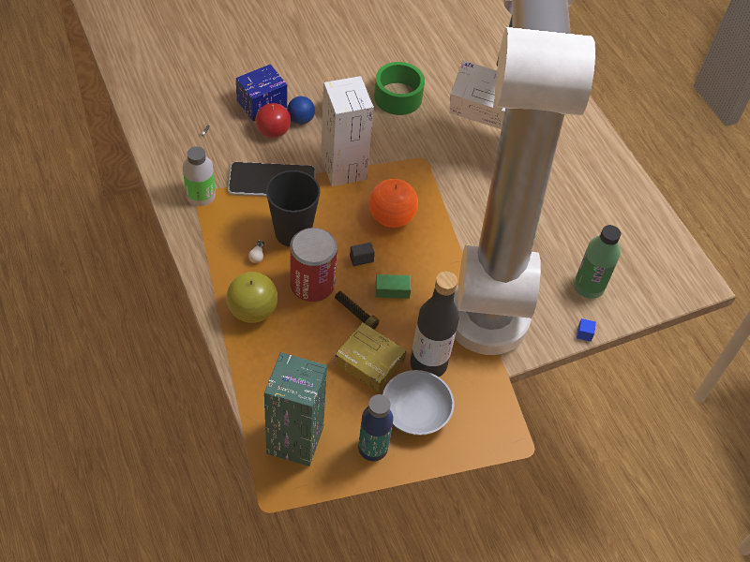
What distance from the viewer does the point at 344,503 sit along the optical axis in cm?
232.9

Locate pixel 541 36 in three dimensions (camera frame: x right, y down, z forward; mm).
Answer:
(213, -314, 1351)

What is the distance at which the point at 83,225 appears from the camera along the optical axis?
8.895 feet

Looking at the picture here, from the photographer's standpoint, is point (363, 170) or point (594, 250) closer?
point (594, 250)

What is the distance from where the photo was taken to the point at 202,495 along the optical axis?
2318 mm

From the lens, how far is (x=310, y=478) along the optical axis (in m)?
1.548

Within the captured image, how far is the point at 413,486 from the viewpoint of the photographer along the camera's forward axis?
2363 mm

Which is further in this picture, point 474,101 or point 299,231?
point 474,101

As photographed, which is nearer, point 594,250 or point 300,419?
point 300,419

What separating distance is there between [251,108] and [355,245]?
1.172ft

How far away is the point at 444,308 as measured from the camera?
59.66 inches

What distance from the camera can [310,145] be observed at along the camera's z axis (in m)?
1.917

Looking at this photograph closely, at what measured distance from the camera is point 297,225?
1.721 metres

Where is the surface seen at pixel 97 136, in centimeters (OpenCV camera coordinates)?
(-67.8, -35.4, 258.1)

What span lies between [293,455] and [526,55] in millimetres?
657

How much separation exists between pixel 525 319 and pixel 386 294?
0.750ft

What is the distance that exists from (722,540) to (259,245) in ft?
4.237
